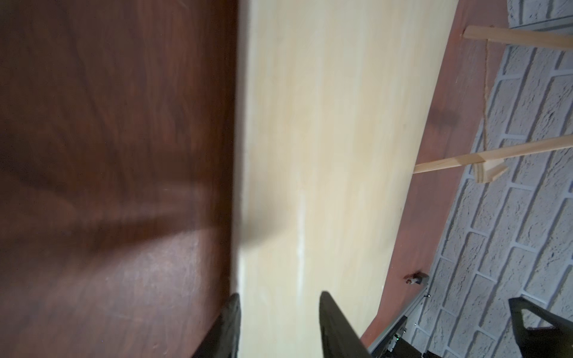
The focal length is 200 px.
Where's the large plywood board at (339,63) relative to the claw, left or right?
[A] right [B] left
A
Tell me whether the jaws would still fall short of the large plywood board at (339,63) once pushed 14 centimeters along their axis.
[A] No [B] Yes
A
